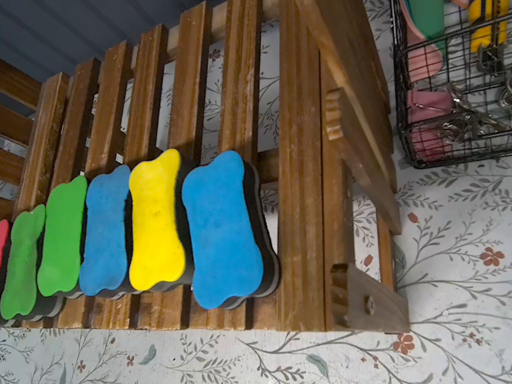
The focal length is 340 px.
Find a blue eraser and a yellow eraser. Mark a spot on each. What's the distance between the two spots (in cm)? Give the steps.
Blue eraser: pixel (106, 249), depth ≈ 19.9 cm
Yellow eraser: pixel (159, 260), depth ≈ 17.8 cm
Difference in the image plane ≈ 3.9 cm
Depth difference = 19.9 − 17.8 = 2.1 cm
Distance = √(difference in the image plane² + depth difference²) = √(3.9² + 2.1²) = 4.4 cm
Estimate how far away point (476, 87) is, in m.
0.290
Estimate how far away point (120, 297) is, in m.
0.211
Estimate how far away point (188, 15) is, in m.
0.247
